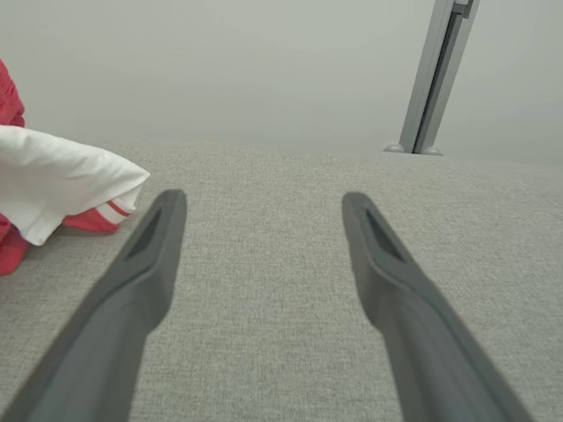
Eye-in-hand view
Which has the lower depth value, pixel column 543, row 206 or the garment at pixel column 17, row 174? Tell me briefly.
The garment at pixel column 17, row 174, by the look of it.
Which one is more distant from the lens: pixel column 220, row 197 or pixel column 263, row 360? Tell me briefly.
My answer is pixel column 220, row 197.
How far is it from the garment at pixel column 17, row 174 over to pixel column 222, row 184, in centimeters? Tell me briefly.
Looks like 16.5 cm.
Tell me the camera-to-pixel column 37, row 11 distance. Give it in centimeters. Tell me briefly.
The depth is 61.6 cm.
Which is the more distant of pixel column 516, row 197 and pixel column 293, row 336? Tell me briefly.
Pixel column 516, row 197, by depth.
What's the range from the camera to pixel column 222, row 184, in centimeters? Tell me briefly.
Around 35.5 cm.
